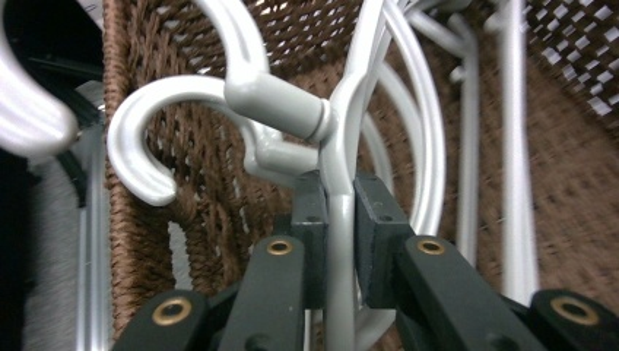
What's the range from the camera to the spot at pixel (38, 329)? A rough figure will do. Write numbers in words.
eight hundred ninety-four millimetres

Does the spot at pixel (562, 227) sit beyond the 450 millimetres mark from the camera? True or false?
false

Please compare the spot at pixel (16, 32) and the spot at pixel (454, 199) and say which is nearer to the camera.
the spot at pixel (454, 199)

